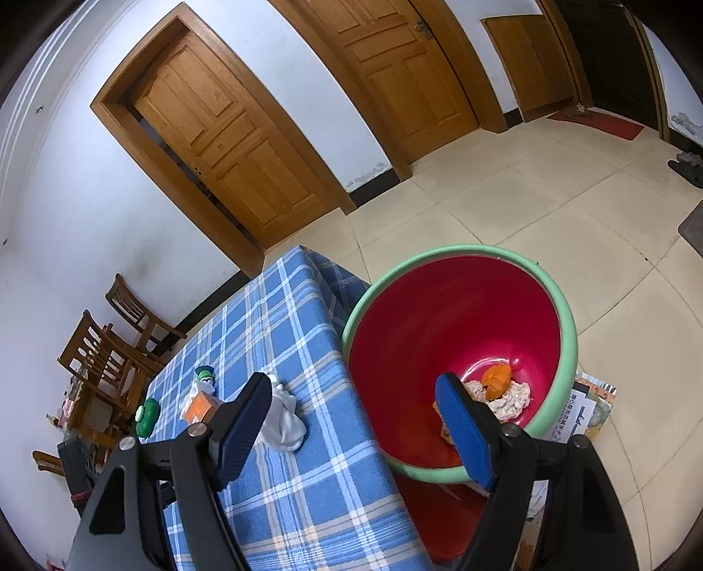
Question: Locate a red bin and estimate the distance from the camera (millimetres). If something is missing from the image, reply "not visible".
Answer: (444,308), 357 mm

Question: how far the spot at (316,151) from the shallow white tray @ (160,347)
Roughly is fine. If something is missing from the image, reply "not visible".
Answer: not visible

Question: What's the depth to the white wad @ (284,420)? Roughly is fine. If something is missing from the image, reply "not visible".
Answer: ~210 mm.

